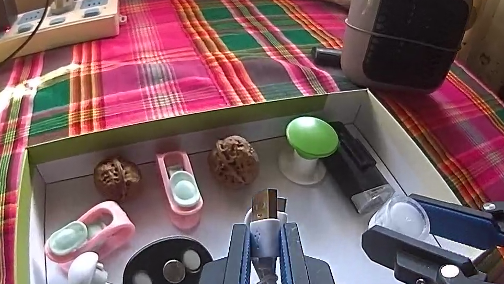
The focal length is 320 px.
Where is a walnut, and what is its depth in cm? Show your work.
Location: (232, 160)
Edge pixels: (225, 138), (242, 185)
Size in the image = sqrt((242 - 225)^2 + (185 - 138)^2) = 50 px
True size ≈ 2.9 cm
Distance = focal length * true size / size in the image = 320 * 2.9 / 50 = 18.6 cm
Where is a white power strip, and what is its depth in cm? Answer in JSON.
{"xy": [95, 18], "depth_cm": 28.7}
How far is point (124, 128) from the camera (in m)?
0.17
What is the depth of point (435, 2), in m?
0.23
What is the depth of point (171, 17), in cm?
35.3
